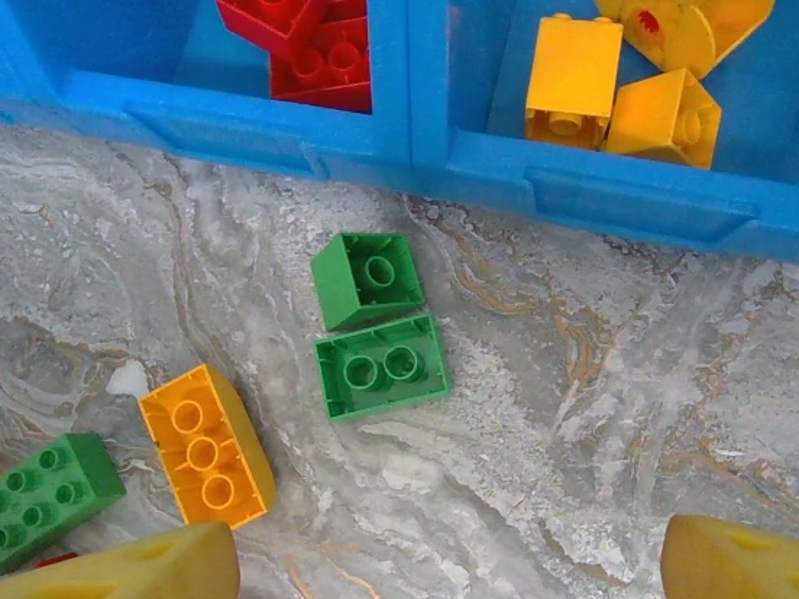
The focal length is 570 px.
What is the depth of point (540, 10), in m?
0.251
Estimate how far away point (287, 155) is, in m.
0.217
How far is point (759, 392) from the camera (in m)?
0.219
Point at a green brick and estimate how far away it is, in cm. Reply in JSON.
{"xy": [55, 491], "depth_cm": 22.4}
